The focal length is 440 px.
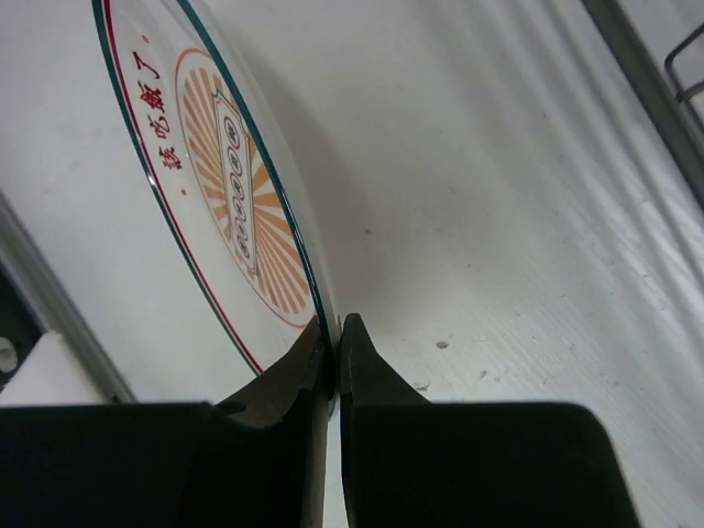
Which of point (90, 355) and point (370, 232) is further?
point (90, 355)

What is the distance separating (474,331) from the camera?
0.21 meters

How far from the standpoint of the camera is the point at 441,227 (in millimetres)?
213

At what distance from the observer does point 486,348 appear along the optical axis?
0.21m

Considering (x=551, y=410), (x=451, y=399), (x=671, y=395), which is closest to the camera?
(x=551, y=410)

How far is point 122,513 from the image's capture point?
0.095ft

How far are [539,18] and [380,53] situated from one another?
0.07 metres

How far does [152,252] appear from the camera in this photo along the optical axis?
0.934 ft

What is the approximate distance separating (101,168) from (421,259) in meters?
0.23

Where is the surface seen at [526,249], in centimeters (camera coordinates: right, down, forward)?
(7.9, -0.8, 20.0)

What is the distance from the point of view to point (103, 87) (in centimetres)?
28.9

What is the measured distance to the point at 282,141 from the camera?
235 millimetres

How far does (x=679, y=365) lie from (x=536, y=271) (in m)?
0.07

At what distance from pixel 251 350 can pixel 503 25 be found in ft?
0.68

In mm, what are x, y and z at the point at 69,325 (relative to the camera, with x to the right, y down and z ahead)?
(-218, 44, 330)

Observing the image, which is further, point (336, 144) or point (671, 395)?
point (336, 144)

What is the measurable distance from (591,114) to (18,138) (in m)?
0.39

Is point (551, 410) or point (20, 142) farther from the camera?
point (20, 142)

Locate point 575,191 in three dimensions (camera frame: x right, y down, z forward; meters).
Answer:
(0.097, -0.033, 0.190)

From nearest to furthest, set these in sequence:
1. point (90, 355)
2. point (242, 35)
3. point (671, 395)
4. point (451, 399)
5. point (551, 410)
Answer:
1. point (551, 410)
2. point (671, 395)
3. point (451, 399)
4. point (242, 35)
5. point (90, 355)

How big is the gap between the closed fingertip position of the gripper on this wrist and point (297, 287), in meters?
0.04

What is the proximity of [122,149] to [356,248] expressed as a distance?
0.18 metres

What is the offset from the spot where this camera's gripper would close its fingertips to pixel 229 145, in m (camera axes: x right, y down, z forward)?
(-0.044, -0.067, 0.021)

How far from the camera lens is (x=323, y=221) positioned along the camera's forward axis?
0.23m

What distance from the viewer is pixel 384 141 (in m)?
0.22

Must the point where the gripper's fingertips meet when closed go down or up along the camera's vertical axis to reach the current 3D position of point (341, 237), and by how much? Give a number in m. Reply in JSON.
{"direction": "up", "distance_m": 0.035}

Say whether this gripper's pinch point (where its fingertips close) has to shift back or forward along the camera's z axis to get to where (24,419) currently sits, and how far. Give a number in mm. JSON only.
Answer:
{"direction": "back", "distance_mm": 116}
